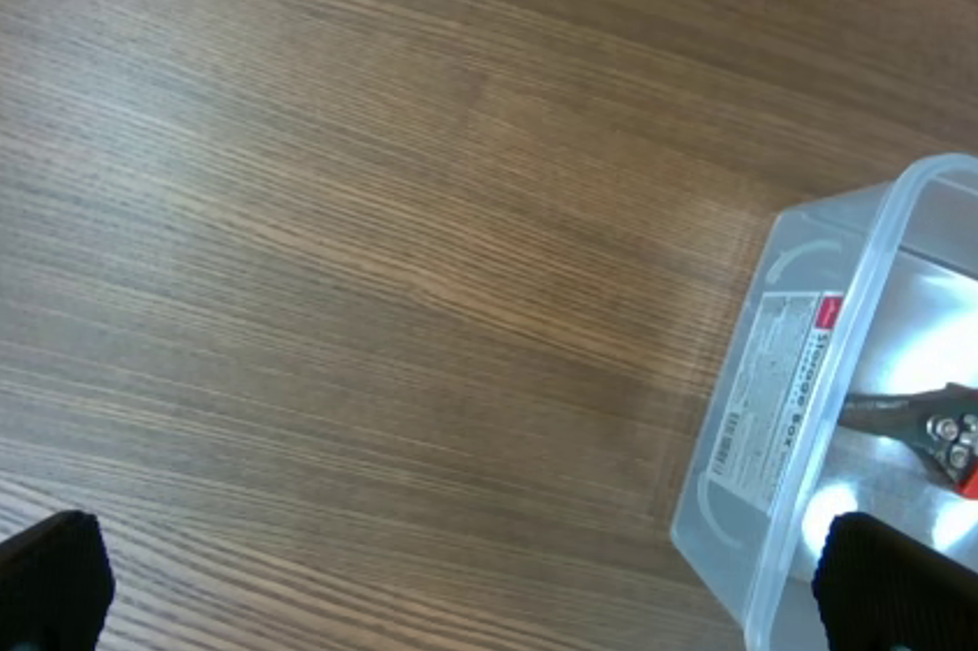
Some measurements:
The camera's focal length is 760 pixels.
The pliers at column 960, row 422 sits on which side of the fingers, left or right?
right
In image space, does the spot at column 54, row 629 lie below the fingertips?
yes
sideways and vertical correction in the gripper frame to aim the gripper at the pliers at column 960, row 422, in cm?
right: 22.5 centimeters, down: 13.6 centimeters
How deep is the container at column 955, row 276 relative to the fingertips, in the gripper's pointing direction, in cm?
24.8 centimeters
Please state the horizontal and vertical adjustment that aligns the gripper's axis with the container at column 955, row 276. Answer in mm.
right: 230 millimeters, down: 81 millimeters
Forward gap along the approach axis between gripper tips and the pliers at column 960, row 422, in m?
0.209 meters
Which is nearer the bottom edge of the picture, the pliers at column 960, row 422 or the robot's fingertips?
the robot's fingertips
